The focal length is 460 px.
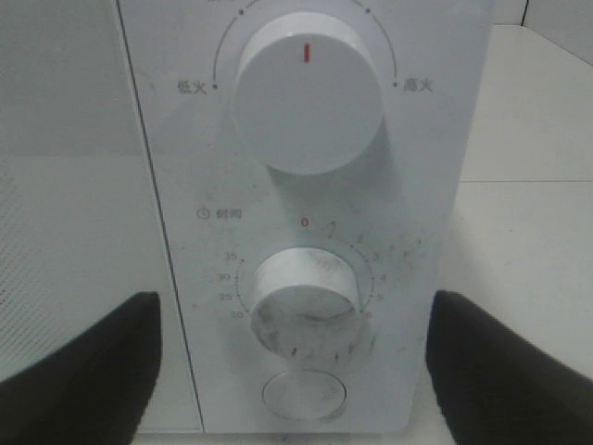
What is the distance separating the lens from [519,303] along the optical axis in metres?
0.313

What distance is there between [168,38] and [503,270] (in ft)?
0.992

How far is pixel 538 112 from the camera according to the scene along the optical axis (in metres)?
0.581

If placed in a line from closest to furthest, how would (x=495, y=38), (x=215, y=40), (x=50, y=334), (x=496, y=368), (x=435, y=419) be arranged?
(x=496, y=368) < (x=215, y=40) < (x=50, y=334) < (x=435, y=419) < (x=495, y=38)

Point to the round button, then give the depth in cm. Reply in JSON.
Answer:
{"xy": [305, 394], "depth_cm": 20.2}

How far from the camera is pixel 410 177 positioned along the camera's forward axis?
0.141 m

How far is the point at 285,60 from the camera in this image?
108 millimetres

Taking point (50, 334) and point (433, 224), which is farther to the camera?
point (50, 334)

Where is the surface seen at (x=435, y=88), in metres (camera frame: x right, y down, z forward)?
(0.038, -0.032, 0.127)

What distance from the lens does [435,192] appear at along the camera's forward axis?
145 millimetres

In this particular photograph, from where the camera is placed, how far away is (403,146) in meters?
0.136

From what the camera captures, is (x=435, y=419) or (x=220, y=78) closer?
(x=220, y=78)

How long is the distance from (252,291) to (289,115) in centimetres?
7.1

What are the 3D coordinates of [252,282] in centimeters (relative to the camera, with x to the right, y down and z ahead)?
(-1.6, 2.8, 16.5)

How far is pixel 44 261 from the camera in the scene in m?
0.164

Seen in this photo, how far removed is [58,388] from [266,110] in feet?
0.237

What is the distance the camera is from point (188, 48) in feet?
0.401
